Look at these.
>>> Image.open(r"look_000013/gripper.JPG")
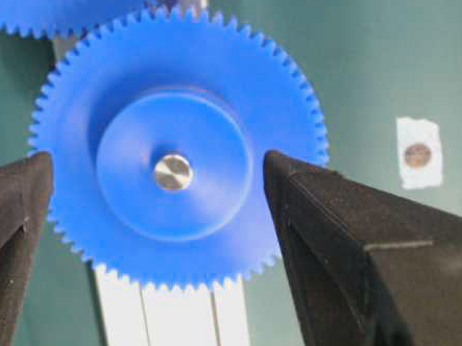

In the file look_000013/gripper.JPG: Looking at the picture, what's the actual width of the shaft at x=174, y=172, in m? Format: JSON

{"result_m": 0.012}

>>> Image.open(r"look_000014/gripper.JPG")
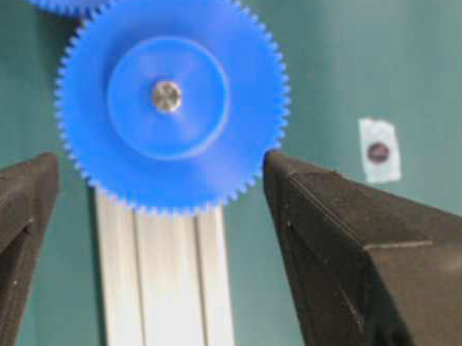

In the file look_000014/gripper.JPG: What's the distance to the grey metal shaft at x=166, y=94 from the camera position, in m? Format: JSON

{"result_m": 0.279}

